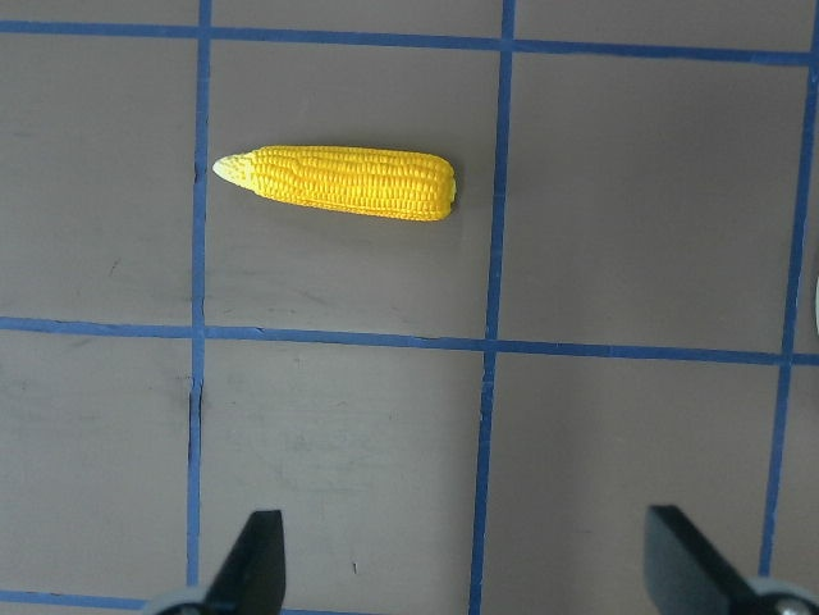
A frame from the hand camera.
* **end effector tip to the corn distance (mm):** 316
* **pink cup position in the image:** not in frame
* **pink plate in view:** no
